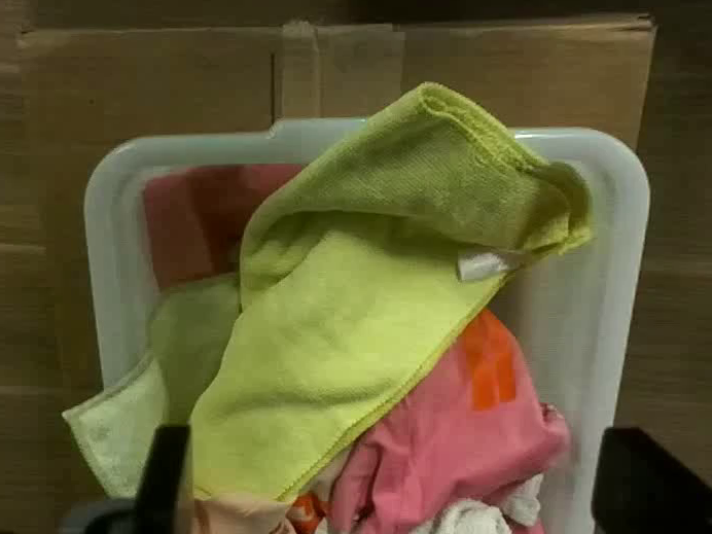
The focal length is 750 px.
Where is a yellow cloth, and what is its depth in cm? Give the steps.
Location: (428, 186)
Edges: (268, 198), (423, 375)
Span in the image = √((423 - 268)² + (375 - 198)²) = 235 px
Actual span ≈ 12.2 cm
Distance from the camera = focal length · actual span / span in the image = 750 · 12.2 / 235 = 38.9 cm
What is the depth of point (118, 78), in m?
0.46
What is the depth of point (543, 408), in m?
0.41
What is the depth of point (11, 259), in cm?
76.5
